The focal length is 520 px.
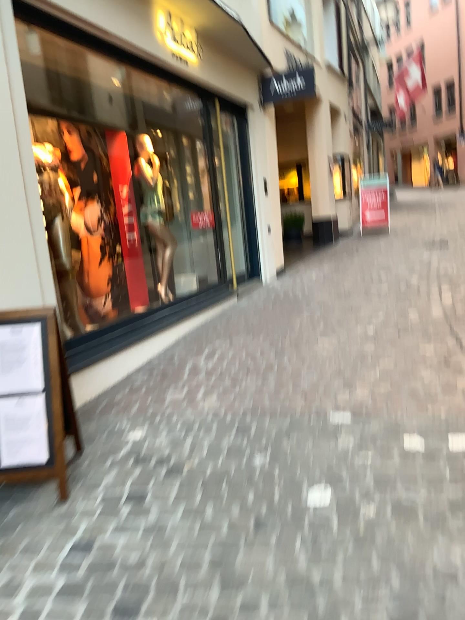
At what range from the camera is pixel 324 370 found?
3.69 m

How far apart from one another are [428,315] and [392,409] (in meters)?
2.15

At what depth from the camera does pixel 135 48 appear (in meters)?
4.13

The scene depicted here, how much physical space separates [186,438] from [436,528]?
132 cm

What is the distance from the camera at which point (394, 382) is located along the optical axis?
3.39m

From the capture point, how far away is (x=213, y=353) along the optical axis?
426cm

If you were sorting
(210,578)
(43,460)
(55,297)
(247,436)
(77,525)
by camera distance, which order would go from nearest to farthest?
(210,578) → (77,525) → (43,460) → (247,436) → (55,297)

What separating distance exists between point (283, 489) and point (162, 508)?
0.52m

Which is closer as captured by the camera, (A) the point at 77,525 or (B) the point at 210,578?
(B) the point at 210,578

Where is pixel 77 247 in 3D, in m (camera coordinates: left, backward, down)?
(1.36, -4.56, -0.50)

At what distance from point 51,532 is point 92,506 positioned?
0.20 meters

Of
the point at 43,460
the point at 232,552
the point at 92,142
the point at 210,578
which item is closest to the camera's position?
the point at 210,578

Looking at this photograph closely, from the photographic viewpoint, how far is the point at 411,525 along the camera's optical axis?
1969 millimetres

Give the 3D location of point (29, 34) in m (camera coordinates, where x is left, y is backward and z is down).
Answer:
(1.31, -3.34, -1.74)

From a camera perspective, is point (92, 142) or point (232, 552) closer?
point (232, 552)

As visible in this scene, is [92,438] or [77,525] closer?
[77,525]

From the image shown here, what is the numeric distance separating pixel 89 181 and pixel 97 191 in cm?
13

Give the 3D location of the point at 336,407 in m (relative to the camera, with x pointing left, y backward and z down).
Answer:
(-0.63, -3.09, 0.62)

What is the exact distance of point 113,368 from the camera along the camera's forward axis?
3.81m

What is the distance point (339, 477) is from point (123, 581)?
1032mm

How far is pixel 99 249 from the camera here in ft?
16.1

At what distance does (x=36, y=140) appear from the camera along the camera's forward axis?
155 inches

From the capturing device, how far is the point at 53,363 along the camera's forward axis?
90.0 inches
